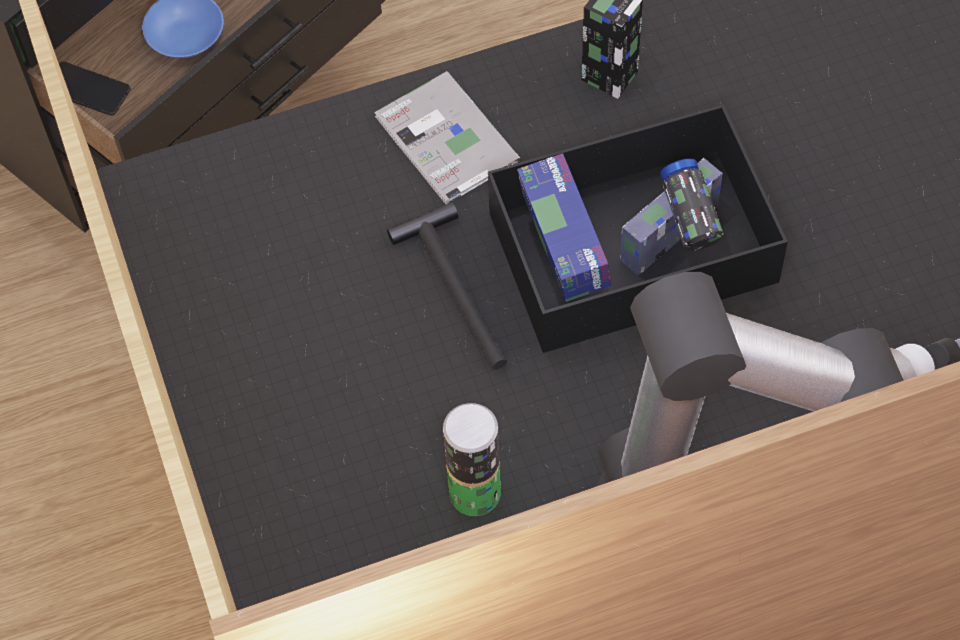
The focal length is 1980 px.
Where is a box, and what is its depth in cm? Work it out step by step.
Position in the image: (611, 43)
Opposite edges: (582, 47), (638, 49)
Apparent size = sqrt((638 - 582)**2 + (49 - 47)**2) = 56 px
Real size ~ 8.9 cm
Distance from the camera = focal length * real size / apparent size = 1980 * 8.9 / 56 = 314.7 cm
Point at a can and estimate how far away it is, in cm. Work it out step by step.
Position in the image: (471, 443)
Opposite edges: (445, 445), (498, 441)
Apparent size = sqrt((498 - 445)**2 + (445 - 441)**2) = 53 px
Real size ~ 7.1 cm
Distance from the camera = focal length * real size / apparent size = 1980 * 7.1 / 53 = 265.2 cm
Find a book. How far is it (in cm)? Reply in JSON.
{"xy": [446, 137], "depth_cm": 315.3}
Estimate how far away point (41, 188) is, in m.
3.945
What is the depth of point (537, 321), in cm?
293.6
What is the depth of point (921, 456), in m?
2.453
